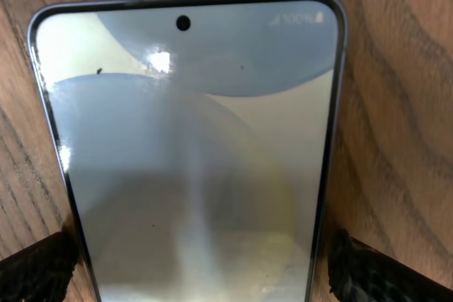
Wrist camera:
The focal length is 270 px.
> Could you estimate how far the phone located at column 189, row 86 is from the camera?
approx. 69 mm
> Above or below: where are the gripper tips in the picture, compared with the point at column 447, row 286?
above
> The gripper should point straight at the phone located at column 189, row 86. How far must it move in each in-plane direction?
left: 3 mm, up: 57 mm
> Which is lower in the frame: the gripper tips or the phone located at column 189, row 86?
the gripper tips
